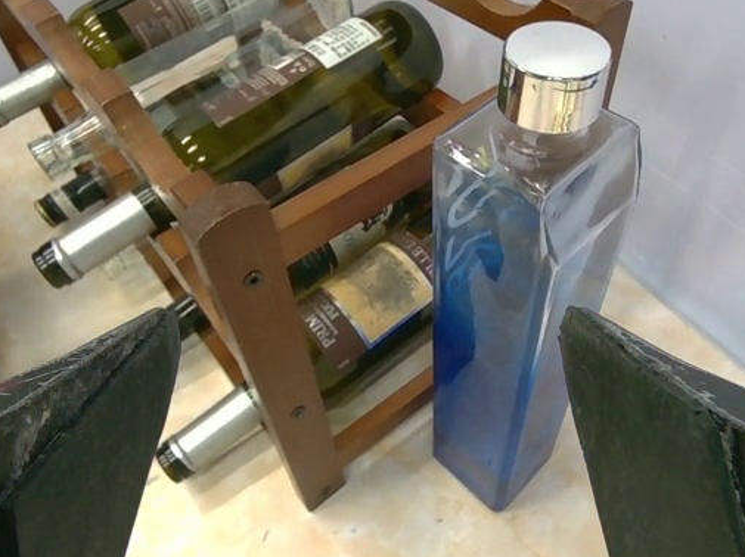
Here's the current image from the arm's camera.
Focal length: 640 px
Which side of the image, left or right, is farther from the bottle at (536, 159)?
left
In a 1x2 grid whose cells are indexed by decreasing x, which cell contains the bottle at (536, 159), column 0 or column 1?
column 0
